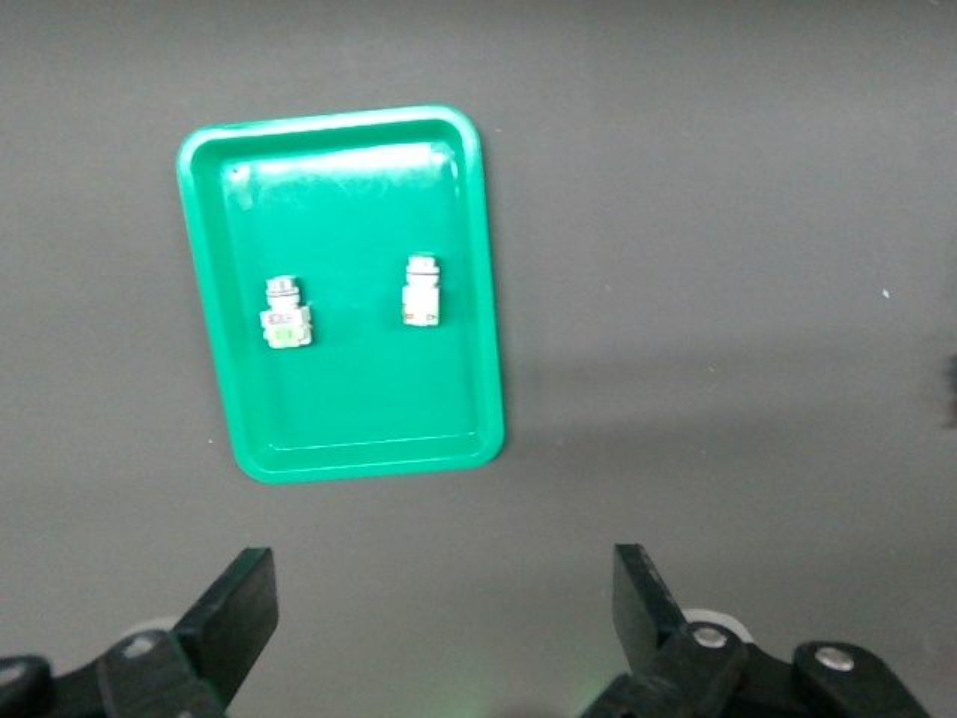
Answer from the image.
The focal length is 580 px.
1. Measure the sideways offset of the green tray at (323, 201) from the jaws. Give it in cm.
About 13.7 cm left.
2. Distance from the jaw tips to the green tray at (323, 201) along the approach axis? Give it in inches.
It's 15.2 in.
